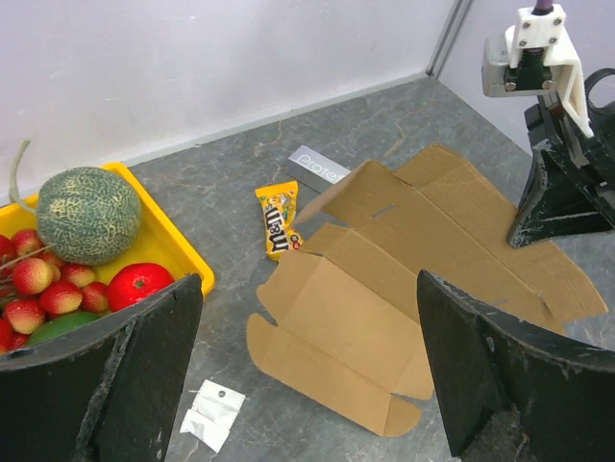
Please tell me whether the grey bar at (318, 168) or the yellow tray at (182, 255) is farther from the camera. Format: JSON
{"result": "grey bar"}
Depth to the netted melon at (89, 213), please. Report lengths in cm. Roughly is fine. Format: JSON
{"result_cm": 42}
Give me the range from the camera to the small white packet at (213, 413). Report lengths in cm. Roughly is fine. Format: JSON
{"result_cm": 42}
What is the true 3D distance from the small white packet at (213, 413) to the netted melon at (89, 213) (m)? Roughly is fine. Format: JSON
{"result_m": 0.26}
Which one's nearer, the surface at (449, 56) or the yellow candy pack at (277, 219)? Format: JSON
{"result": "yellow candy pack at (277, 219)"}
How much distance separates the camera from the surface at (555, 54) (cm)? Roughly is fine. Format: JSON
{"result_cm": 20}
